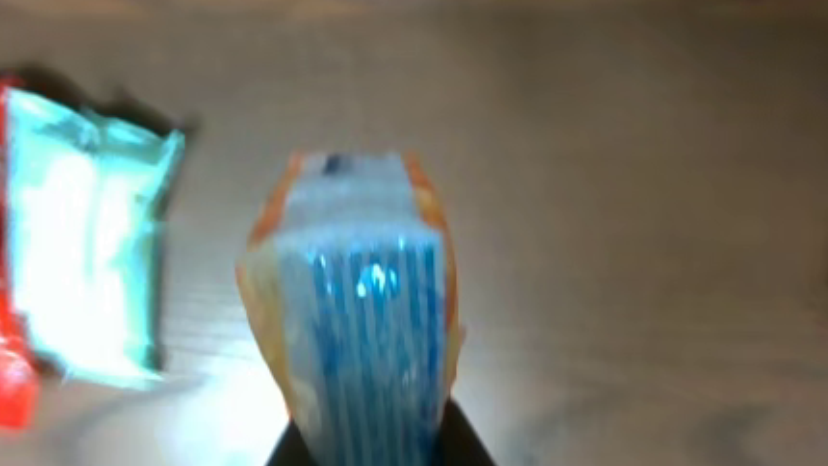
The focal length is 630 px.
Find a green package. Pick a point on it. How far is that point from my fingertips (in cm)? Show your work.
Where the fingertips would meet: pixel (362, 455), depth: about 9.5 cm
Green package: pixel (93, 164), depth: about 27.1 cm
Ahead = object depth - fingertip depth = 27.1 - 9.5 = 17.6 cm
Right of the fingertips: about -11.7 cm
Down from the fingertips: about -6.2 cm
Total distance = sqrt(ahead^2 + right^2 + down^2) = sqrt(17.6^2 + (-11.7)^2 + (-6.2)^2) = 22.0 cm
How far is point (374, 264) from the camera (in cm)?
7.2
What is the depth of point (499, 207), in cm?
29.1
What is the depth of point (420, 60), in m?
0.284
